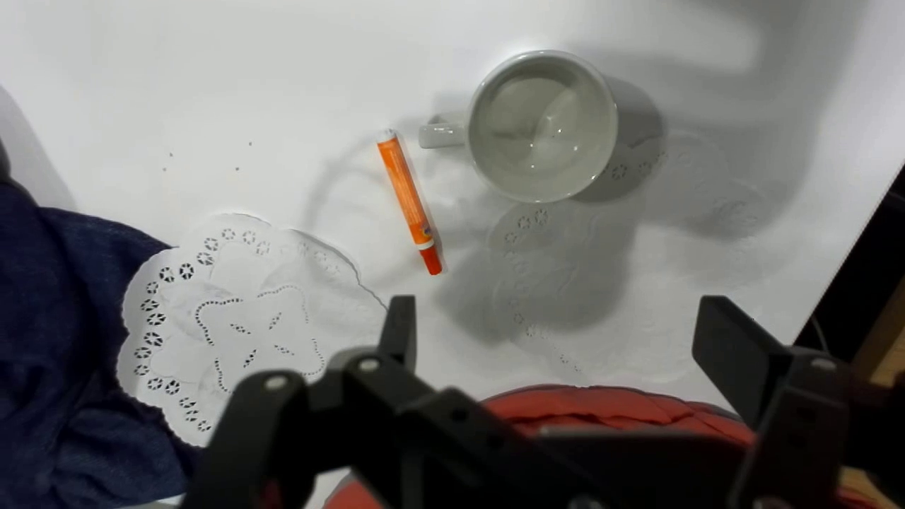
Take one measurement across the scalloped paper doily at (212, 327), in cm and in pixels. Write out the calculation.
Actual size ≈ 23.1 cm
Edge pixels: (120, 384), (339, 252)
Size in the image = √((339 − 120)² + (384 − 252)²) = 256 px
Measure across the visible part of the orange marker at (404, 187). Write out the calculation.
Actual size ≈ 13.4 cm
Edge pixels: (382, 130), (437, 274)
Size in the image = √((437 − 382)² + (274 − 130)²) = 154 px
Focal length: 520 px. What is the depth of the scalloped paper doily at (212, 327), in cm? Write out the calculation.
Depth = focal length × actual size ÷ size in the image = 520 × 23.1 ÷ 256 = 46.9 cm
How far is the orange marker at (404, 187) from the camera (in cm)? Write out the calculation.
Depth = focal length × actual size ÷ size in the image = 520 × 13.4 ÷ 154 = 45.2 cm
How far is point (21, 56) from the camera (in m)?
0.398
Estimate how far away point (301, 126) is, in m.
0.414
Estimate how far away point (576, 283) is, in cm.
47.4
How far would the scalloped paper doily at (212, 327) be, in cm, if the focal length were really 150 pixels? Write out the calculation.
Depth = focal length × actual size ÷ size in the image = 150 × 23.1 ÷ 256 = 13.5 cm
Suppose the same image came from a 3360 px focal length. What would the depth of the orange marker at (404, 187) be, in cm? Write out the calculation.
Depth = focal length × actual size ÷ size in the image = 3360 × 13.4 ÷ 154 = 292.4 cm
